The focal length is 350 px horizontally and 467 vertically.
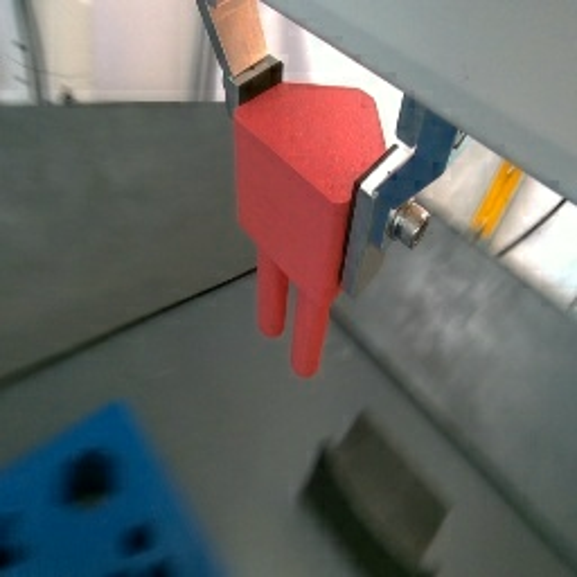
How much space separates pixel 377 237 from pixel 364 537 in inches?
10.91

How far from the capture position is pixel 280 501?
1.188ft

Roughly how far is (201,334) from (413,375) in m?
0.308

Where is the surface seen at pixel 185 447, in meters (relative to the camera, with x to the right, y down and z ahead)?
(-0.100, 0.123, 0.369)

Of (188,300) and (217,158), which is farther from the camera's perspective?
(217,158)

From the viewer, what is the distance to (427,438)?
1.558ft

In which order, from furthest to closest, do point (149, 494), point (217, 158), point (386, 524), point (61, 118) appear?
1. point (217, 158)
2. point (61, 118)
3. point (386, 524)
4. point (149, 494)

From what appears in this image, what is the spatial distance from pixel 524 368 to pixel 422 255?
18.2 centimetres

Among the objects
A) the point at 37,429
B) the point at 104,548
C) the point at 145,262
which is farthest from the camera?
the point at 145,262

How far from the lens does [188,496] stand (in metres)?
0.338

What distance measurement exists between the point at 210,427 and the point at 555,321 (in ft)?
1.558

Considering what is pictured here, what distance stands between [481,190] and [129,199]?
564mm

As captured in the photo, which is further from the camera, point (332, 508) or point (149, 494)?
point (332, 508)

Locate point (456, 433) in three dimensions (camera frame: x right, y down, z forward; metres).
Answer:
(0.241, 0.148, 0.482)

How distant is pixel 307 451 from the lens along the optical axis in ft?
1.337

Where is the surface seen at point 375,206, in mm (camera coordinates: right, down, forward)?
(28, -19, 105)

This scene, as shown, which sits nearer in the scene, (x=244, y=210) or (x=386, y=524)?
(x=244, y=210)

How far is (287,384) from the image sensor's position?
1.523ft

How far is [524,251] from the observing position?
591 millimetres

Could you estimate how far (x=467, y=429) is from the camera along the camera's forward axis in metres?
0.480

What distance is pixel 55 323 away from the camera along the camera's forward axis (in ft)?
1.257

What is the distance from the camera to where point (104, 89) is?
2.672 ft

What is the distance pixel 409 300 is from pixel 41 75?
58.1 cm
